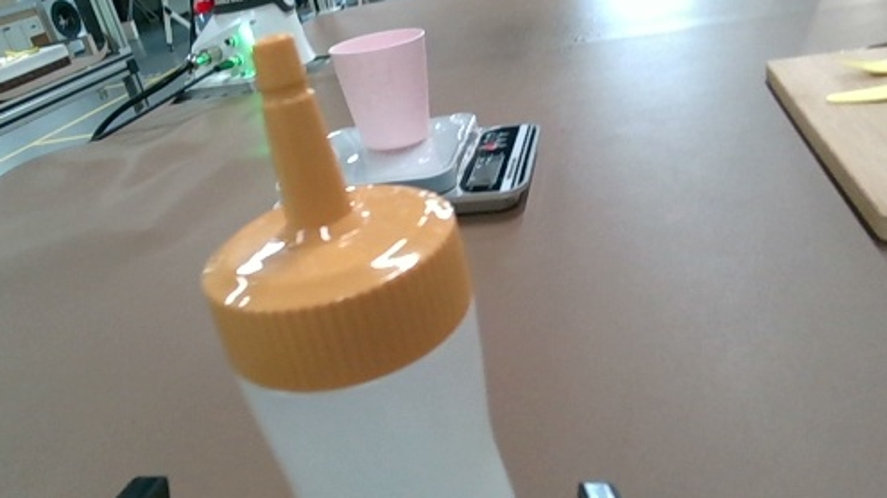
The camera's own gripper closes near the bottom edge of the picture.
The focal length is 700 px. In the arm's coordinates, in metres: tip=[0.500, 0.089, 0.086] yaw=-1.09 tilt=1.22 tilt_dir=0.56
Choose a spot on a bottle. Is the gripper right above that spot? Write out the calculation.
Bottle: at (387, 491)
Going straight down, the gripper lands at: (379, 495)
Error right in the picture ≈ 0.008 m
Error up in the picture ≈ -0.021 m
Picture right, in the arm's axes = (cos(yaw), sin(yaw)) = (cos(-1.09), sin(-1.09)) = (0.462, -0.887)
Picture up, in the arm's axes = (-sin(yaw), cos(yaw)) = (0.887, 0.462)
Move = error right · picture right + error up · picture up = 0.008 · (0.462, -0.887) + (-0.021) · (0.887, 0.462) = (-0.015, -0.017) m
Target = tip + move = (0.500, 0.089) + (-0.015, -0.017) = (0.485, 0.072) m
Length of the move = √((-0.015)² + (-0.017)²) = 0.023 m
Lined up (within 0.02 m)? 0.023 ≥ 0.02, so no
